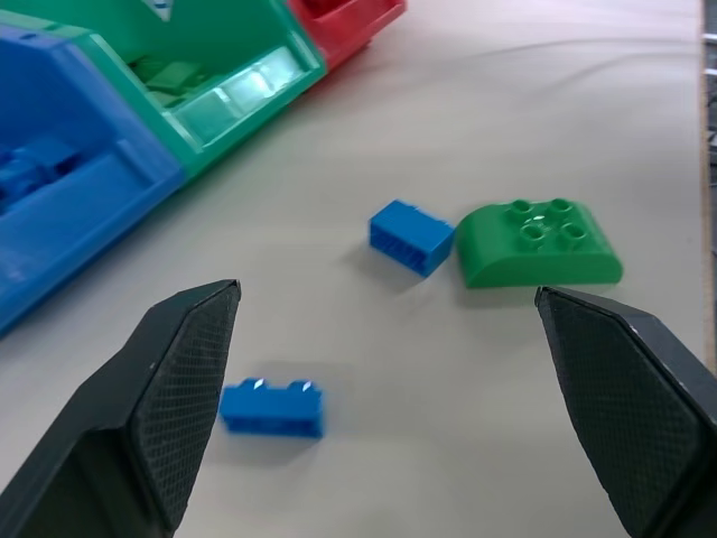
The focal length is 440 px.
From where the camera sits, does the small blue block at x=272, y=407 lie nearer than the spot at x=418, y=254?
yes
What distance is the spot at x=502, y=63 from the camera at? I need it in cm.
The camera is 31.7 cm from the spot at x=502, y=63.
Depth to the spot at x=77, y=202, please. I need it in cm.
Estimated at 17.0 cm.
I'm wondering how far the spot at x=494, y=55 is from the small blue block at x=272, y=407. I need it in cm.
The distance is about 30.7 cm.
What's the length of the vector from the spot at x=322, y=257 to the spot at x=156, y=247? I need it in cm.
Looks like 8.0 cm.
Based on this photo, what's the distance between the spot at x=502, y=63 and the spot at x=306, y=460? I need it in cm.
Somewhere around 30.3 cm.
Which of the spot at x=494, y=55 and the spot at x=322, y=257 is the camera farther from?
the spot at x=494, y=55
